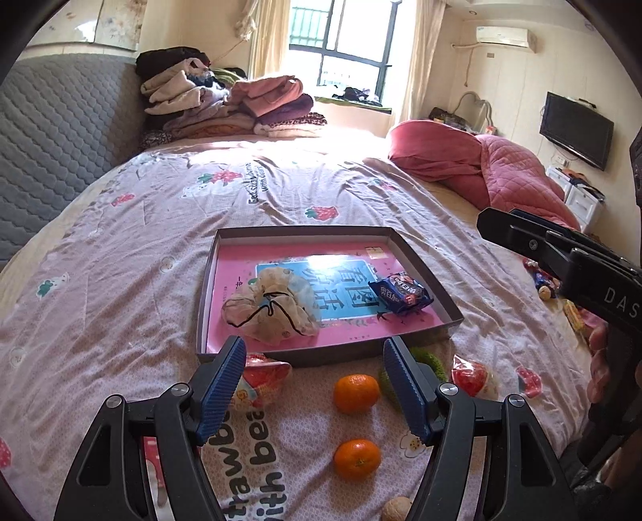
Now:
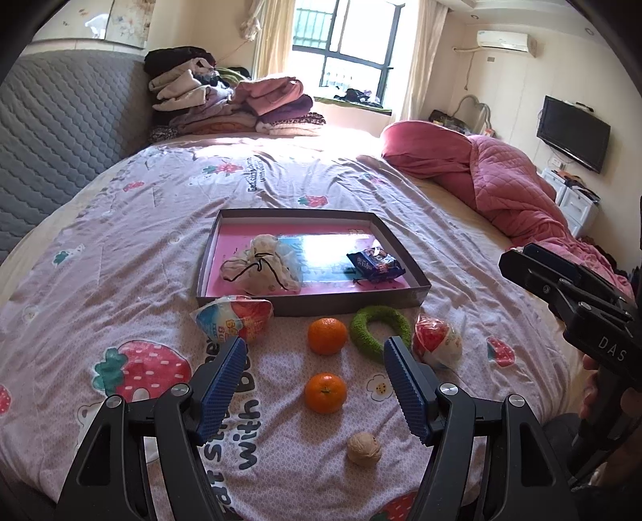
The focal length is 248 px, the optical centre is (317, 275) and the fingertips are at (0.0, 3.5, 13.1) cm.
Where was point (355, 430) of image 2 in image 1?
[389, 493]
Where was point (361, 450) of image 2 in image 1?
[399, 519]
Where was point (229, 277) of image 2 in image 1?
[234, 322]
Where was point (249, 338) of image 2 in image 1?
[265, 405]
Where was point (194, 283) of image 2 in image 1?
[192, 325]
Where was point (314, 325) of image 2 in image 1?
[341, 384]
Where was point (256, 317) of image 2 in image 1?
[272, 384]
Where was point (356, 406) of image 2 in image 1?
[390, 467]
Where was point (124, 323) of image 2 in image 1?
[116, 375]
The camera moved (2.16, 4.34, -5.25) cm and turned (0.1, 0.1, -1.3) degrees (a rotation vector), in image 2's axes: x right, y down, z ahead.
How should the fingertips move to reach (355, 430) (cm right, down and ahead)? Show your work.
Same point in image 1: (389, 493)
Lens distortion: too large to triangulate
Estimated depth ≈ 19.6 cm
Right of the camera ≈ 3.6 cm
Down from the camera ≈ 14.5 cm
From the fingertips = (right, down, depth) − fingertips = (3.6, 14.5, 19.6) − (0.0, 3.5, 13.1) = (3.6, 11.0, 6.5) cm
Would the fingertips close on that exact spot? no
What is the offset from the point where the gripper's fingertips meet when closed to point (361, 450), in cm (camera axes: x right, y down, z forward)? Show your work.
Same point in image 1: (399, 519)
Lens distortion: too large to triangulate
Estimated depth ≈ 16.0 cm
Right of the camera ≈ 3.6 cm
Down from the camera ≈ 14.1 cm
From the fingertips = (right, down, depth) − fingertips = (3.6, 14.1, 16.0) − (0.0, 3.5, 13.1) = (3.6, 10.6, 2.9) cm
Would the fingertips close on that exact spot? no
